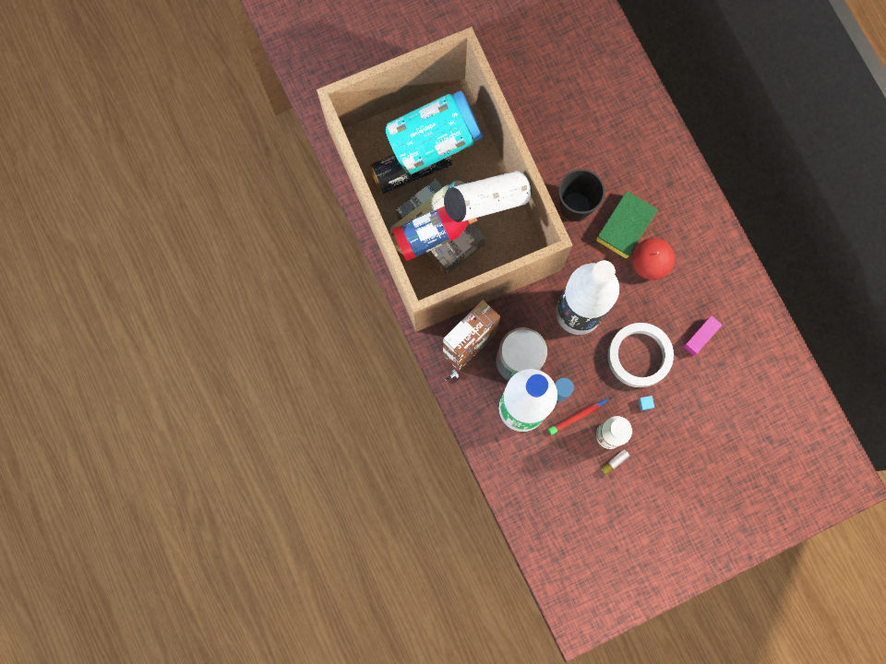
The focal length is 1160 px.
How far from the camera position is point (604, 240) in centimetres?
188.8

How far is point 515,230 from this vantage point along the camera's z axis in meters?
1.915

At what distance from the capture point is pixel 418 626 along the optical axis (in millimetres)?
2611

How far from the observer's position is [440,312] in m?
1.811

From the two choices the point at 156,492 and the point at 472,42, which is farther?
the point at 156,492

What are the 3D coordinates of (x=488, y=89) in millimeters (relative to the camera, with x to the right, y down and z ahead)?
(71, -377, 1802)

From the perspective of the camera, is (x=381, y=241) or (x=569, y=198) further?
(x=569, y=198)

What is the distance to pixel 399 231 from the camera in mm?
1765

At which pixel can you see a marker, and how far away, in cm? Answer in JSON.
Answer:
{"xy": [577, 416], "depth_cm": 185.4}

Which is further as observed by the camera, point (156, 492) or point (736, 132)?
point (156, 492)

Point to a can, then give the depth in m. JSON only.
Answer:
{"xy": [520, 351], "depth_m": 1.772}

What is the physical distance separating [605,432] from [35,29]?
1884mm

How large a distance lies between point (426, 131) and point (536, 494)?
23.54 inches

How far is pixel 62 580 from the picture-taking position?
262.8cm

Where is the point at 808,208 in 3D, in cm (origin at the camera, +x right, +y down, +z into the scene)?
(64.8, -21.9, 205.8)

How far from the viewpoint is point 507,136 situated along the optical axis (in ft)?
5.940

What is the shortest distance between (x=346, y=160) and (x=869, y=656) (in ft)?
5.568

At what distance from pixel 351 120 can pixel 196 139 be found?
3.264ft

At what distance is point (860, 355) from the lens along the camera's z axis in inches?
83.94
